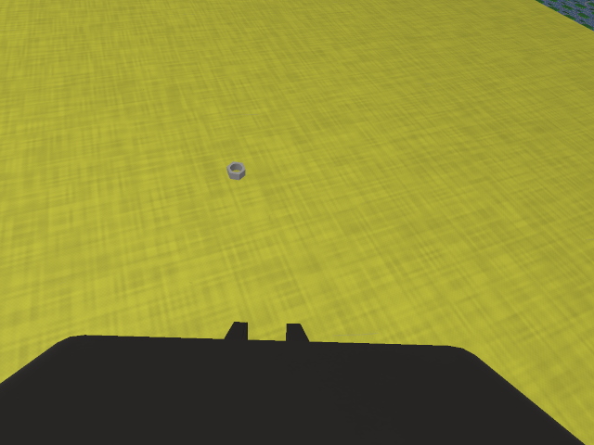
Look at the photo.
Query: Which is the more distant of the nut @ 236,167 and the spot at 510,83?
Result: The spot at 510,83
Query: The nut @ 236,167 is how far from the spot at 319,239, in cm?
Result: ~6.6 centimetres
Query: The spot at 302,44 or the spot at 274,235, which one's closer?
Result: The spot at 274,235
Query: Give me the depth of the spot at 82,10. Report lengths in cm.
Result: ~28.1 centimetres
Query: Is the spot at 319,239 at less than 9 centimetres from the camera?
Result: No
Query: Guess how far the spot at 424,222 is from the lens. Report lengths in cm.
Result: ~18.6 centimetres
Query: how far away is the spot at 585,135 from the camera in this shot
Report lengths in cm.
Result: ~25.7 centimetres
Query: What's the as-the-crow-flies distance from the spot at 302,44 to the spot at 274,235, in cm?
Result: ~20.9 centimetres
